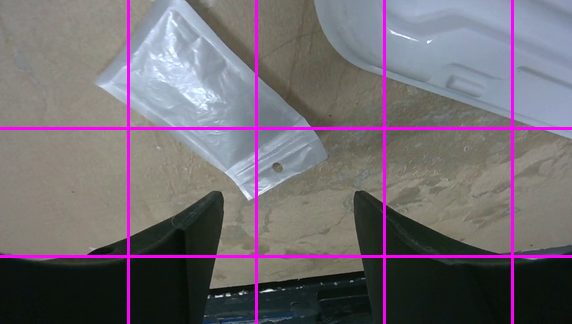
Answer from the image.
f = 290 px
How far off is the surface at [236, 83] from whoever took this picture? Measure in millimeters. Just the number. 128
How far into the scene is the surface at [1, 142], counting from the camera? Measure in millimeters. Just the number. 160
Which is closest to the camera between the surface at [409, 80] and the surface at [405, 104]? surface at [409, 80]
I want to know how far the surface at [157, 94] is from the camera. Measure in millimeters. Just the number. 134
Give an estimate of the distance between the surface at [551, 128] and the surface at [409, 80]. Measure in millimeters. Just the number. 76
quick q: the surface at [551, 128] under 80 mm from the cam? no
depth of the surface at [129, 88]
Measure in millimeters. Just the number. 132
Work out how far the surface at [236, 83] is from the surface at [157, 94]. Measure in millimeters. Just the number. 38
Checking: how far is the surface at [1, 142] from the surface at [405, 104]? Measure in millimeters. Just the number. 216
